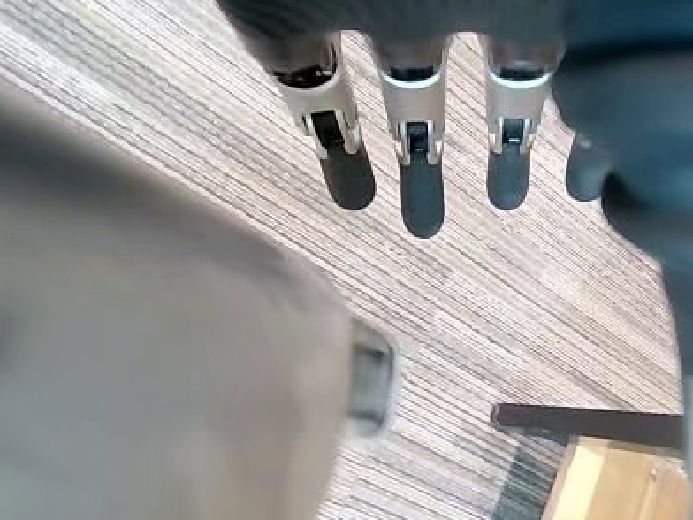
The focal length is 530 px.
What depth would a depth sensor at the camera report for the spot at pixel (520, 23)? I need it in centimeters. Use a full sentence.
The spot at pixel (520, 23) has a depth from the camera of 7 cm.
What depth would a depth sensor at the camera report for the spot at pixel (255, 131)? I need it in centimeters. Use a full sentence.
The spot at pixel (255, 131) has a depth from the camera of 47 cm.
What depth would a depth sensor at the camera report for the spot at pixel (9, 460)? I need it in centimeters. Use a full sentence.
The spot at pixel (9, 460) has a depth from the camera of 14 cm.
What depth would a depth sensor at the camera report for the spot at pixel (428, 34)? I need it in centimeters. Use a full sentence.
The spot at pixel (428, 34) has a depth from the camera of 7 cm.
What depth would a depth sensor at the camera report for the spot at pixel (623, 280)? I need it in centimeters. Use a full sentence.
The spot at pixel (623, 280) has a depth from the camera of 56 cm.
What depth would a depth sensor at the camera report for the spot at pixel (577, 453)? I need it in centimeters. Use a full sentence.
The spot at pixel (577, 453) has a depth from the camera of 39 cm.
